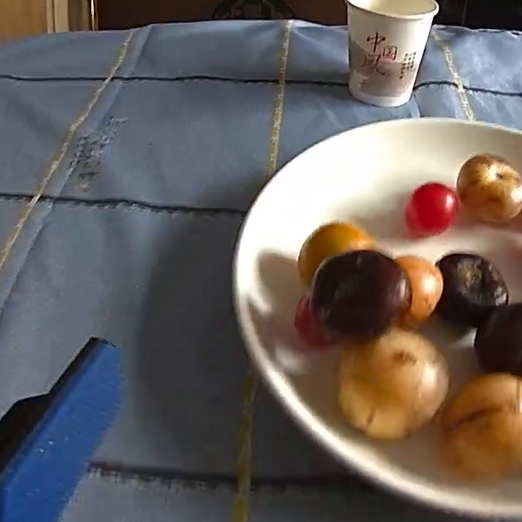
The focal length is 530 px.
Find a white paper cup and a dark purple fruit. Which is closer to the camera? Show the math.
White paper cup: at (389, 20), depth ~ 36.6 cm
Dark purple fruit: at (360, 290), depth ~ 20.2 cm
Comparison: 20.2 < 36.6
Closer to the camera: dark purple fruit
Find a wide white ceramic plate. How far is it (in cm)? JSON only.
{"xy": [360, 174], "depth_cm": 31.9}
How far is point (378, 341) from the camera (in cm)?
20.2
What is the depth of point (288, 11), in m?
1.180
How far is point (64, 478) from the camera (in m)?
0.078
